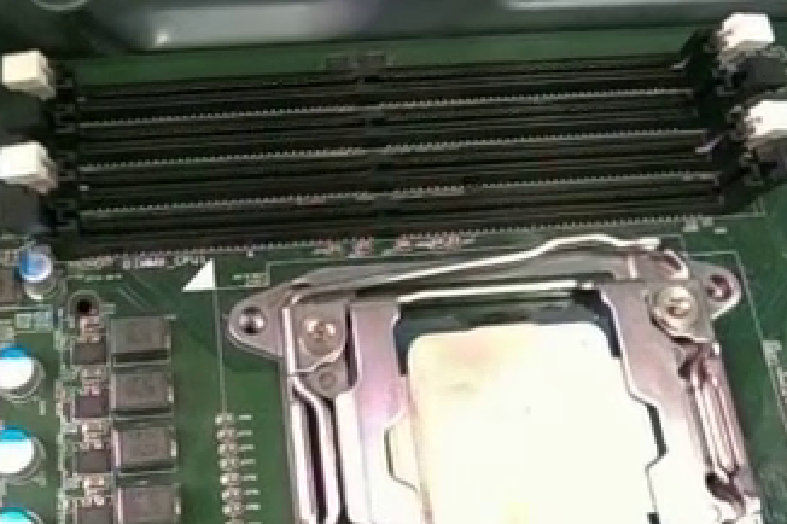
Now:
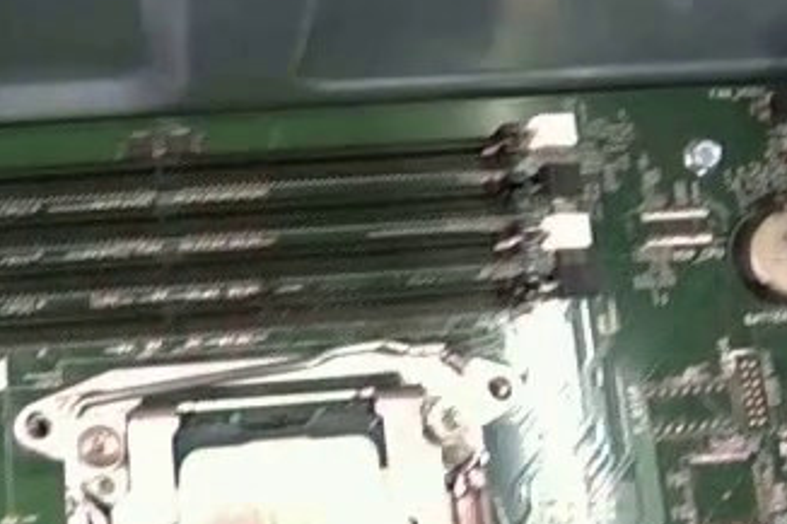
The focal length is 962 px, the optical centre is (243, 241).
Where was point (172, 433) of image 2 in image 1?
[393, 323]
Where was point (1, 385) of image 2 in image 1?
[209, 284]
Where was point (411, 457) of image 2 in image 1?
[642, 347]
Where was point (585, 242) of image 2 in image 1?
out of view
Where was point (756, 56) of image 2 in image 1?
out of view
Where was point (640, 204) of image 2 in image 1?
out of view
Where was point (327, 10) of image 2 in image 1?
out of view
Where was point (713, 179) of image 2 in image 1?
out of view
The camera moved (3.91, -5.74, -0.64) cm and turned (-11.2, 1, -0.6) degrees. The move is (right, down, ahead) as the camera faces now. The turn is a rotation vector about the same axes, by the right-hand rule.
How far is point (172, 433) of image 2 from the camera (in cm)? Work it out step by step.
Same point in image 1: (393, 323)
Lens distortion: small
Without the rotation = (393, 323) rotated by (11.2, -1, 0.6) degrees = (376, 136)
Parallax in y = 136 − 433 = -297 px
Pixels from centre = 136 − 241 = -105 px
Depth = (focal length × move down − pixels from centre × move ahead) ÷ parallax = (962 × (-5.74) − (-105) × (-0.64)) ÷ (-297) = (-5521.88 − 67.2) ÷ (-297) = -5589.08 ÷ (-297) = 18.8 cm
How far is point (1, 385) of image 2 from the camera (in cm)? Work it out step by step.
Same point in image 1: (209, 284)
Lens distortion: small
Without the rotation = (209, 284) rotated by (11.2, -1, 0.6) degrees = (192, 94)
Parallax in y = 94 − 385 = -291 px
Pixels from centre = 94 − 241 = -147 px
Depth = (focal length × move down − pixels from centre × move ahead) ÷ parallax = (962 × (-5.74) − (-147) × (-0.64)) ÷ (-291) = (-5521.88 − 94.08) ÷ (-291) = -5615.96 ÷ (-291) = 19.3 cm
